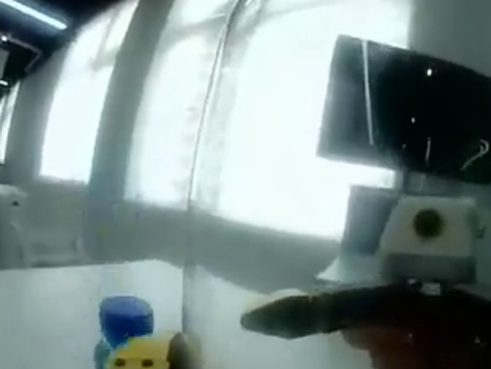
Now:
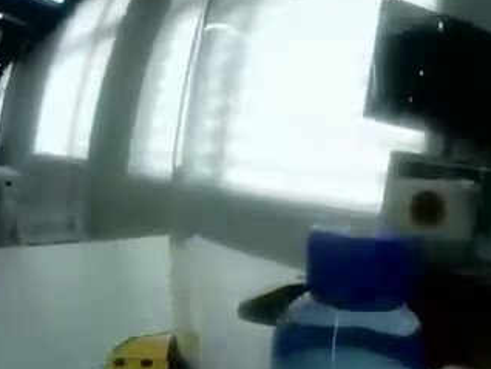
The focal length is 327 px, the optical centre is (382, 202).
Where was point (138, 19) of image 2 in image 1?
[135, 46]
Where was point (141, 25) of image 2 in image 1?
[138, 52]
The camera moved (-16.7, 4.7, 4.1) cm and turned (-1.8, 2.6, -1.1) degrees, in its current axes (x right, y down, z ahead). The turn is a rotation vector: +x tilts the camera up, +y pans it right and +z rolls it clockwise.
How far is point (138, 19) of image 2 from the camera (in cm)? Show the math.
Match in image 1: (135, 46)
Lens distortion: too large to triangulate
Depth by eye: about 154.7 cm
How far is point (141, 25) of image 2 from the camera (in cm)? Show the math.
Match in image 1: (138, 52)
Lens distortion: too large to triangulate
Depth by eye: about 152.4 cm
